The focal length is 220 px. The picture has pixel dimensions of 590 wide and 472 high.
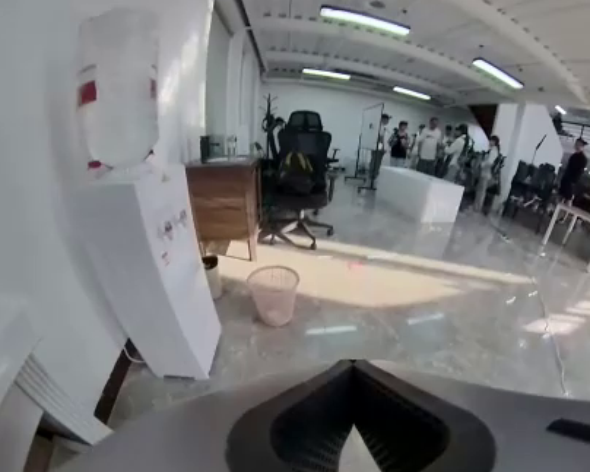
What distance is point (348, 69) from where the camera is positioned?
14.916 feet

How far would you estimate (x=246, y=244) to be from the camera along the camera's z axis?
82.25 inches

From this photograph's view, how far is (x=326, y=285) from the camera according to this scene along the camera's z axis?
4.978 feet

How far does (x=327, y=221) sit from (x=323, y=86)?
4246 mm

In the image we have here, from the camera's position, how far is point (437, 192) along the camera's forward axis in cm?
263.2

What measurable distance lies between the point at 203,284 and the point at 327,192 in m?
1.472

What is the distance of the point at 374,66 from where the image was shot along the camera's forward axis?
4.334 m

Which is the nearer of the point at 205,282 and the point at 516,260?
the point at 205,282

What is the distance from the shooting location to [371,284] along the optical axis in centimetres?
151.2

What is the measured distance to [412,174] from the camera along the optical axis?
314.0 centimetres

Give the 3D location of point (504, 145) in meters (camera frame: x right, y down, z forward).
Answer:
(4.729, -2.333, 3.585)

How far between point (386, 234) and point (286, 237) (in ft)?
3.649

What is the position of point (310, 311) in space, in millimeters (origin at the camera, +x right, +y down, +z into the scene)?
(81, 454, 1278)

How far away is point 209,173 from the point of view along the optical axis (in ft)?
4.940

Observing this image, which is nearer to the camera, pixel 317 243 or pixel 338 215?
pixel 317 243

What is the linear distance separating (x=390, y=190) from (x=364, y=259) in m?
2.150

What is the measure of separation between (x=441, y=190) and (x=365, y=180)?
94.88 inches

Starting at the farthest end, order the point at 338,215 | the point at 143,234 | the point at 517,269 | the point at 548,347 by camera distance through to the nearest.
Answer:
the point at 338,215
the point at 517,269
the point at 548,347
the point at 143,234

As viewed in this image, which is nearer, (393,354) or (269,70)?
(393,354)

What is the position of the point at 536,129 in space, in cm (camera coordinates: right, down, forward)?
(496.2, -255.4, 279.0)

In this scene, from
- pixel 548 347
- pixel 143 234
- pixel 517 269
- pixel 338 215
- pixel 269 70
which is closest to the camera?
pixel 143 234

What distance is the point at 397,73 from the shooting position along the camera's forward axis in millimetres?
4318

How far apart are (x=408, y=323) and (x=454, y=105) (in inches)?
258.97
